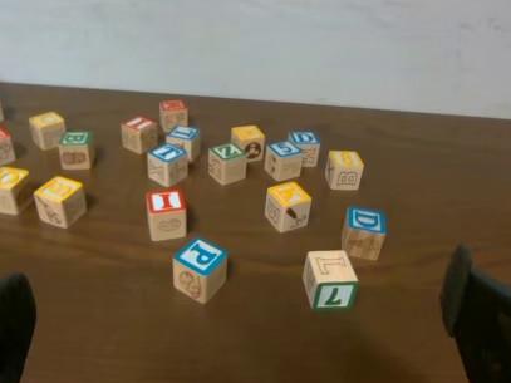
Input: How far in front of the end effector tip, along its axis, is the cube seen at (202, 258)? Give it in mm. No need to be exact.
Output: 165
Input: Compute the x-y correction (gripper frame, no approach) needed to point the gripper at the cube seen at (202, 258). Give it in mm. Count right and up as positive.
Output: [-25, -113]
